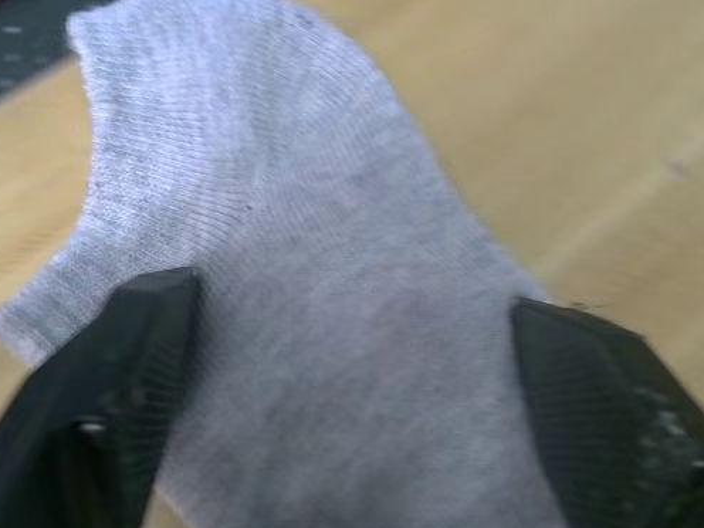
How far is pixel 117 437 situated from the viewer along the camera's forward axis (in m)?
0.06

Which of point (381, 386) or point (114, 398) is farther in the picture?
point (381, 386)

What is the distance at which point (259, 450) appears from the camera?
0.09 meters

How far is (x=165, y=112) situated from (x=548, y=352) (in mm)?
84

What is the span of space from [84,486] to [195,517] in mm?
30

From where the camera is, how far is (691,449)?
0.210 ft

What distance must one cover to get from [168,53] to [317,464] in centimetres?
8.7

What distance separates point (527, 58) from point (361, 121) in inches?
2.11

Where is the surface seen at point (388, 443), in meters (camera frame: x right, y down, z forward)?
(0.006, 0.030, 0.092)

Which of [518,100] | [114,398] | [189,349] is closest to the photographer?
[114,398]

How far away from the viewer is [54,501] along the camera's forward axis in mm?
58

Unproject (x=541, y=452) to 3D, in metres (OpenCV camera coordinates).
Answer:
(0.030, 0.030, 0.089)

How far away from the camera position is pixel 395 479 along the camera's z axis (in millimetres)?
90

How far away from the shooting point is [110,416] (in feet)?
0.20

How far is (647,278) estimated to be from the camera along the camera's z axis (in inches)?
4.83

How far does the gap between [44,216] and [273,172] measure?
0.172ft

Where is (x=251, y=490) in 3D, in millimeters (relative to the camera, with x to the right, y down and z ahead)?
(-16, 36, 87)

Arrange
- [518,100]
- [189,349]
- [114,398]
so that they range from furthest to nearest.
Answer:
1. [518,100]
2. [189,349]
3. [114,398]

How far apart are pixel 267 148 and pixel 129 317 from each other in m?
0.05

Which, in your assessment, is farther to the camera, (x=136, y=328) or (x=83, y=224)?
(x=83, y=224)

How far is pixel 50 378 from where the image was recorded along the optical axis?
0.208ft

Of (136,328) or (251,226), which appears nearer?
(136,328)

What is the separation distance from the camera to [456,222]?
11.3 cm
